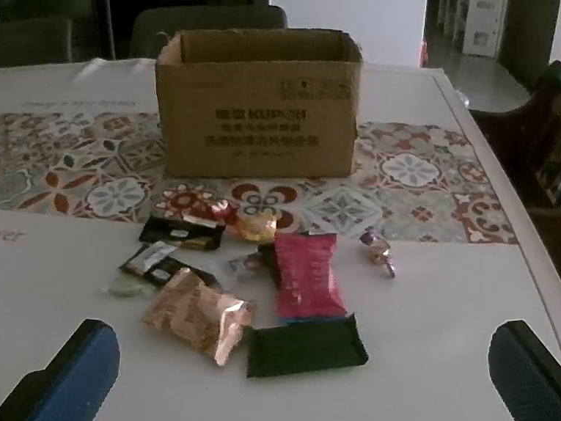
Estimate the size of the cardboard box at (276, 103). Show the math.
Physical size: about 22.4 cm
Edge pixels: (158, 103), (358, 103)
Size in the image = 358 - 158 = 200 px
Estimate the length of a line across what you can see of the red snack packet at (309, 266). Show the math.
Physical size: about 7.0 cm
Edge pixels: (308, 235), (311, 316)
Size in the image = sqrt((311 - 308)^2 + (316 - 235)^2) = 81 px
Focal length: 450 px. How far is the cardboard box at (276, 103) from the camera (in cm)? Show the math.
Depth = focal length * physical size / size in the image = 450 * 22.4 / 200 = 50.4 cm
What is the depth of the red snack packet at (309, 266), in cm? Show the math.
Depth = focal length * physical size / size in the image = 450 * 7.0 / 81 = 38.9 cm
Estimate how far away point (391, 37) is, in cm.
164.8
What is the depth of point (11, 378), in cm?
29.3
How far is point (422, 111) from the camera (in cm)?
73.8
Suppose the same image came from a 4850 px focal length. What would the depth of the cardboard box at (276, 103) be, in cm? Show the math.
Depth = focal length * physical size / size in the image = 4850 * 22.4 / 200 = 543.2 cm
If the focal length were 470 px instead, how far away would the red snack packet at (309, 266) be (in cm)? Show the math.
Depth = focal length * physical size / size in the image = 470 * 7.0 / 81 = 40.6 cm
